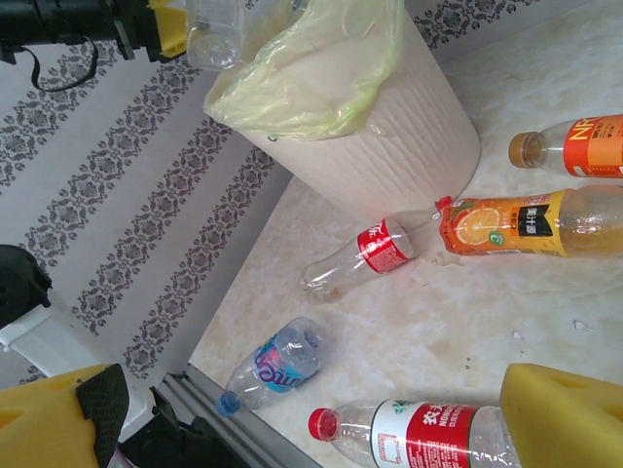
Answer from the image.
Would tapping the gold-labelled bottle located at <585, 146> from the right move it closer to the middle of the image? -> Yes.
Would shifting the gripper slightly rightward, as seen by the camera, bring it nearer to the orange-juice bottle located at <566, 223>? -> Yes.
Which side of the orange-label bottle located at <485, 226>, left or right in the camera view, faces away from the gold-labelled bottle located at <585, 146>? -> Left.
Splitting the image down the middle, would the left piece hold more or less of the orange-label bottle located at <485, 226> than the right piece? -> Less.
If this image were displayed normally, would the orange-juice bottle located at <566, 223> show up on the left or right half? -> Right.
